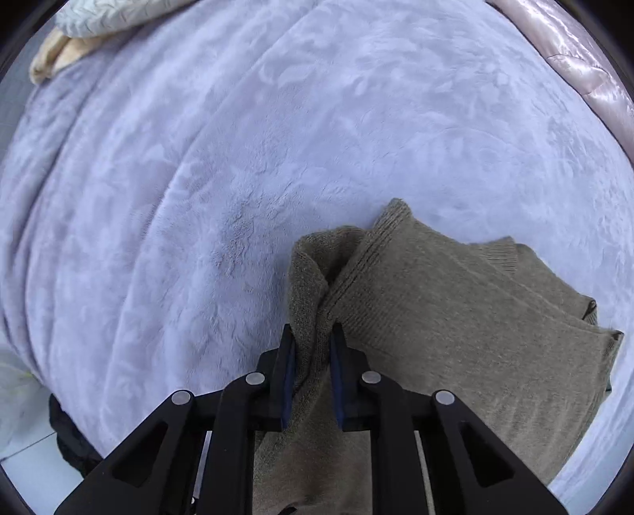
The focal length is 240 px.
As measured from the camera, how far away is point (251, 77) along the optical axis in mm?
146

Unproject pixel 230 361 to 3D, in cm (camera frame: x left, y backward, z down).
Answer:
(5.9, -15.8, 6.4)

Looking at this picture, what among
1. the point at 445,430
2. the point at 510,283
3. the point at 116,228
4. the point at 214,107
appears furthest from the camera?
the point at 116,228

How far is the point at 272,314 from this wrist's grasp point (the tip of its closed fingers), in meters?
0.037

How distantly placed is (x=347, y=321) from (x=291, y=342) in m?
0.041

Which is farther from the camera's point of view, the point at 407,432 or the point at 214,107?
the point at 214,107

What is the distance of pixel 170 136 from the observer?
168 millimetres

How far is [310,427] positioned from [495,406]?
0.483ft

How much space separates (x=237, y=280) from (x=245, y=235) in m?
0.030

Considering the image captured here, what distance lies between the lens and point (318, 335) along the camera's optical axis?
11.5 cm

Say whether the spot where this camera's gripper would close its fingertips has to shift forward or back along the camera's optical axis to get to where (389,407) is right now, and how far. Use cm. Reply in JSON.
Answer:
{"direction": "back", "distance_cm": 6.6}

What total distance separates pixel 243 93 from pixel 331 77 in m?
0.069

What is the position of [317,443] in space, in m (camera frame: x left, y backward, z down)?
(-0.003, -0.126, 0.108)

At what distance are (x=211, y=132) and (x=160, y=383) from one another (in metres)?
0.211

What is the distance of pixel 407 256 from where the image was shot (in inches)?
5.28

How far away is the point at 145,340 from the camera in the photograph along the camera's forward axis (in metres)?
0.165

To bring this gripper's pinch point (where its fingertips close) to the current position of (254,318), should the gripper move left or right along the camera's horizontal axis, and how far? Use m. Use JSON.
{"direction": "left", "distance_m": 0.039}

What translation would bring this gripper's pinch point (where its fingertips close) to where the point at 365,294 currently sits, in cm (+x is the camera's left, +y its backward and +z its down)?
(-2.8, -0.3, -2.4)

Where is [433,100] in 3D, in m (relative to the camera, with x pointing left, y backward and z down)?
(-0.091, -0.135, -0.129)

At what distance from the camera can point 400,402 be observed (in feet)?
0.211

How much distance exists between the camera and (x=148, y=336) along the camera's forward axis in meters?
0.164

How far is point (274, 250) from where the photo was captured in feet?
0.499

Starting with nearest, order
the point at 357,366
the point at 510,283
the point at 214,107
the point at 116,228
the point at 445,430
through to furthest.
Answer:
the point at 445,430 → the point at 357,366 → the point at 510,283 → the point at 214,107 → the point at 116,228

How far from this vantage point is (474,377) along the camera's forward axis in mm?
131

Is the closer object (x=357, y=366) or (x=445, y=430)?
(x=445, y=430)

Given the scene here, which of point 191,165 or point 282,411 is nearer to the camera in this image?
point 282,411

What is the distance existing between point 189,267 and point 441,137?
201mm
